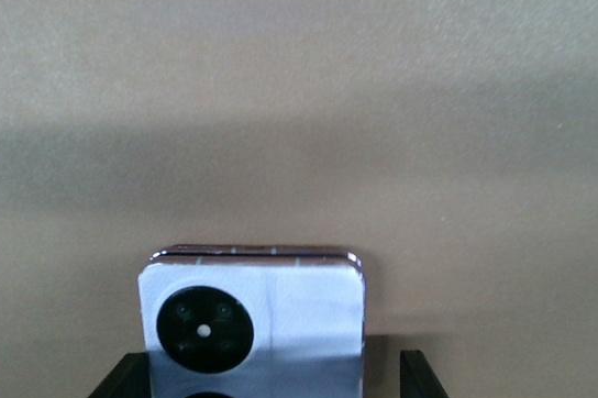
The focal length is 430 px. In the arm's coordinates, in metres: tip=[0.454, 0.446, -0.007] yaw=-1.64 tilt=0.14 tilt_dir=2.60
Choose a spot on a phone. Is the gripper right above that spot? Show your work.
Phone: pixel (252, 363)
Spot straight below the gripper: (275, 358)
Gap right in the picture: about -0.005 m
Gap up in the picture: about 0.012 m
Picture right, in the arm's axes = (cos(yaw), sin(yaw)) = (cos(-1.64), sin(-1.64)) = (-0.069, -0.998)
Picture up, in the arm's axes = (-sin(yaw), cos(yaw)) = (0.998, -0.069)
Move = gap right * picture right + gap up * picture up = -0.005 * (-0.069, -0.998) + 0.012 * (0.998, -0.069) = (0.012, 0.004) m
New position = tip + move = (0.454, 0.446) + (0.012, 0.004) = (0.466, 0.450) m
Length of the move = sqrt(0.012^2 + 0.004^2) = 0.013 m
Lined up (within 0.02 m)? 0.013 < 0.02, so yes
